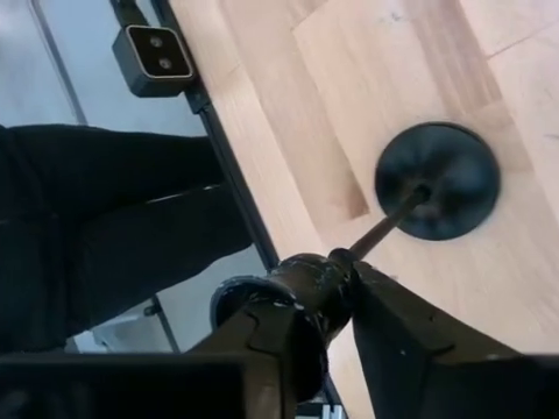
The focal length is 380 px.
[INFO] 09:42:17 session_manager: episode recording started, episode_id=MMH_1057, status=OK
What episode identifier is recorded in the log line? The episode identifier recorded in the log line is MMH_1057.
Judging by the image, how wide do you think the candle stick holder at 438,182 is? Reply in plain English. It measures about 0.065 meters.
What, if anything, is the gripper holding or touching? The gripper is at the glossy, dark, cup-shaped top of a stemmed object with a round black base.
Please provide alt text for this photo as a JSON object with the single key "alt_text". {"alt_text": "A view from above of a gripper at a dark stemmed object with a round base on a light wooden surface, with a person's dark-clothed legs at the left."}
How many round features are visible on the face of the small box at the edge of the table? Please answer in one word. Two
